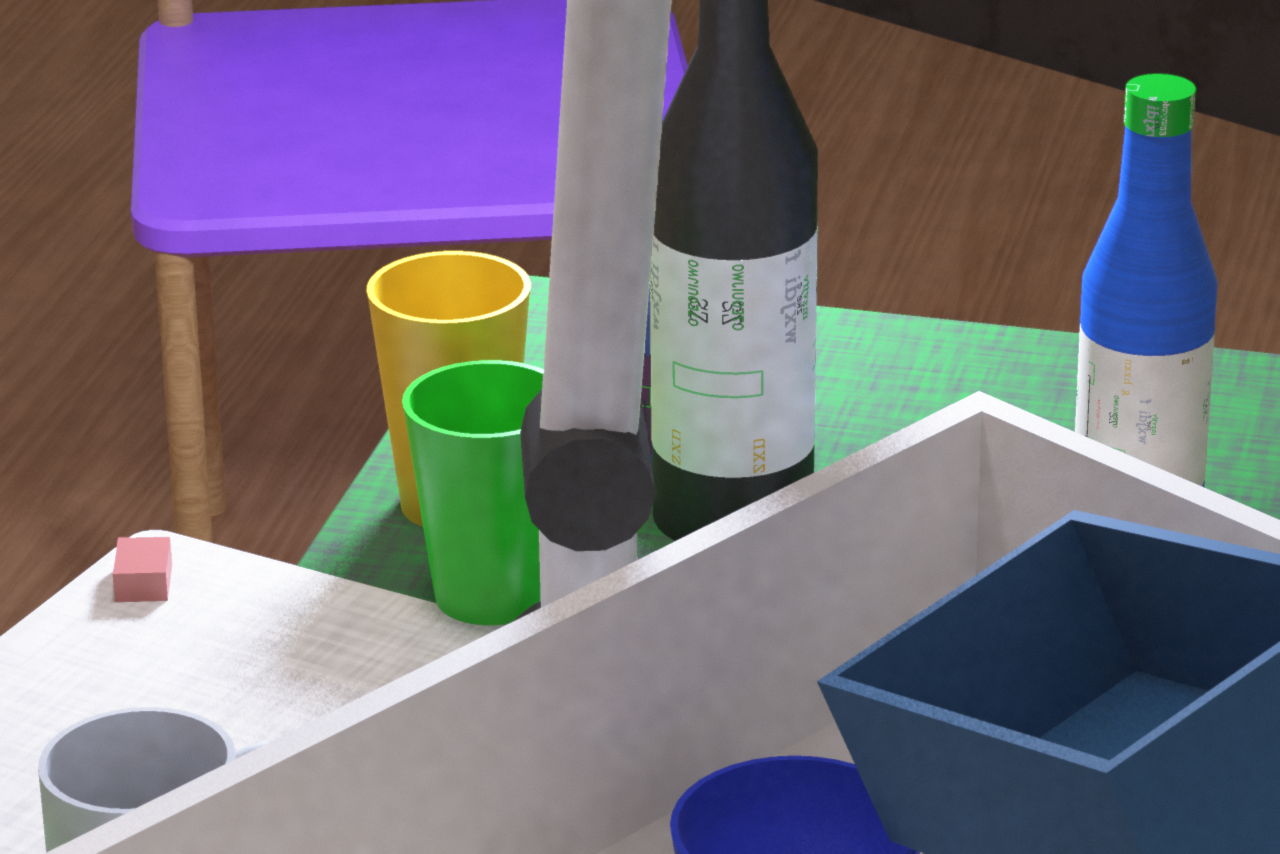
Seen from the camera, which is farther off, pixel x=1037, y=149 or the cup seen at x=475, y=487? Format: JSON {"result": "pixel x=1037, y=149"}
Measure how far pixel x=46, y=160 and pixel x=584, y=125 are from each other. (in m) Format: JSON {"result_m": 2.64}
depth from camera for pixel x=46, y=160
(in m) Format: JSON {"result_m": 4.14}
